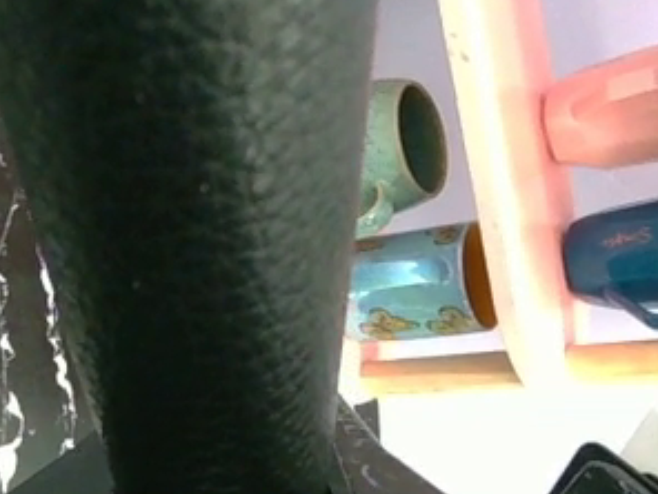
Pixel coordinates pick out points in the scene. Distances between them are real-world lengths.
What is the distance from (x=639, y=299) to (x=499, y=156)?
0.507ft

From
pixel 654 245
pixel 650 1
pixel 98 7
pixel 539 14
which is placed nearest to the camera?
pixel 98 7

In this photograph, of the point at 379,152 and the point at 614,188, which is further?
the point at 614,188

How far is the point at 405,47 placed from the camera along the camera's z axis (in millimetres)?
852

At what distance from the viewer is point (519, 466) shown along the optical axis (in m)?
0.802

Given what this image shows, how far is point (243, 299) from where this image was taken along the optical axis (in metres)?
0.060

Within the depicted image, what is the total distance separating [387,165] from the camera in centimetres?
64.1

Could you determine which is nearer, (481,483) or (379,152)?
(379,152)

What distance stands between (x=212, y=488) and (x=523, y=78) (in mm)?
609

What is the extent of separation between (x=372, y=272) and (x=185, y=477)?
1.888 ft

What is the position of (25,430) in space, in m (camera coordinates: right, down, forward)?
(-0.165, 0.099, 0.453)

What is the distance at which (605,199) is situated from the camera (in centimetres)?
72.8

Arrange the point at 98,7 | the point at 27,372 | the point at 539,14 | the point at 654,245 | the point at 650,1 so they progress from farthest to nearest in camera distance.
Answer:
1. the point at 650,1
2. the point at 539,14
3. the point at 654,245
4. the point at 27,372
5. the point at 98,7

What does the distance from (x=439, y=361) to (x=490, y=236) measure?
0.491 feet

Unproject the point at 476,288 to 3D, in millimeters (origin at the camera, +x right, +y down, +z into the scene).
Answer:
(105, 30, 638)

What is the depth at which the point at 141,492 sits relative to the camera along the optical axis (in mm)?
77

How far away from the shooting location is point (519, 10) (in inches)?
25.94

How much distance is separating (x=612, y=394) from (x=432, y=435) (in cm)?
17.2

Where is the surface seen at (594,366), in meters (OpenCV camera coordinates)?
(0.188, 0.085, 0.634)

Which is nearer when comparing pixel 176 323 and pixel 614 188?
pixel 176 323

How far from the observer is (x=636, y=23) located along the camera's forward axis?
788mm

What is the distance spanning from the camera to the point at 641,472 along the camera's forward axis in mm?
241

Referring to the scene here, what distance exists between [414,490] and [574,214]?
66.7cm
